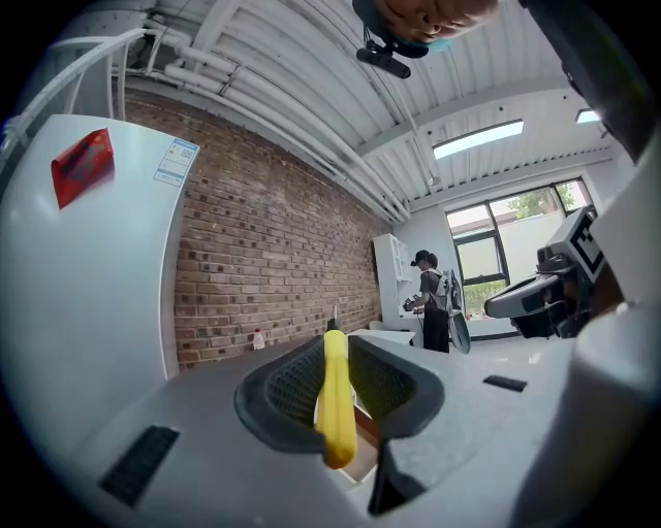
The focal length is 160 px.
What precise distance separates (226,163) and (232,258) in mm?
688

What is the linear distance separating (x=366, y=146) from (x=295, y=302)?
6.272 ft

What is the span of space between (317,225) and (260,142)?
928 millimetres

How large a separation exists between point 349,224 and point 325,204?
0.442 meters

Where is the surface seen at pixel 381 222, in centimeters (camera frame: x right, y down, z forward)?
(95.2, -76.5, 285.8)

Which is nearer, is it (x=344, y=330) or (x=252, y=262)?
(x=252, y=262)

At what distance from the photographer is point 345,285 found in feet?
5.360

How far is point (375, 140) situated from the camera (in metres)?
1.545

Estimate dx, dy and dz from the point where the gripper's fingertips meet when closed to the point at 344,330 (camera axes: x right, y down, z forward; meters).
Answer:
(0.116, 0.640, 1.372)

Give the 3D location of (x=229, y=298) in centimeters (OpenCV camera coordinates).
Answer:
(-59.2, 21.3, 79.2)

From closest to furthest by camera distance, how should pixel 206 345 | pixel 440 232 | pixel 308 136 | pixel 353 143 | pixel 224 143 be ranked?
1. pixel 206 345
2. pixel 224 143
3. pixel 308 136
4. pixel 353 143
5. pixel 440 232

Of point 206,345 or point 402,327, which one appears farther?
point 402,327

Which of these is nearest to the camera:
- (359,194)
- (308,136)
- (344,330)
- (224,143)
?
(224,143)

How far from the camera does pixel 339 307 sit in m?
1.494

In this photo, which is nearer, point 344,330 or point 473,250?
point 344,330

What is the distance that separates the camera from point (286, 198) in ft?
4.053

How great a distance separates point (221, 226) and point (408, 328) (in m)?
2.154

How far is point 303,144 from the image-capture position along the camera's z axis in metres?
1.242

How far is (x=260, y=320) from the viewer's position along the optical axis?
907 mm

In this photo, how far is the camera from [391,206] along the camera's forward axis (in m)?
2.571

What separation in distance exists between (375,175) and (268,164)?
4.264 ft

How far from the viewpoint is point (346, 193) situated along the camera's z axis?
2.046 m

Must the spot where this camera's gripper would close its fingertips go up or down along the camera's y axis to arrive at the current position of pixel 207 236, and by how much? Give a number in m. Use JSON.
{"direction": "up", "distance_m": 0.198}

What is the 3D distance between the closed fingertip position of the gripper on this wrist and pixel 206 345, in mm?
944

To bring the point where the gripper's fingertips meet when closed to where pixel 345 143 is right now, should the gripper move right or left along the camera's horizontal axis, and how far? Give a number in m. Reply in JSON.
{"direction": "right", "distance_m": 0.122}

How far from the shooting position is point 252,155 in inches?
40.39

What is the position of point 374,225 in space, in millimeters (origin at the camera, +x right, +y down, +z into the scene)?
(718, -623, 2546)
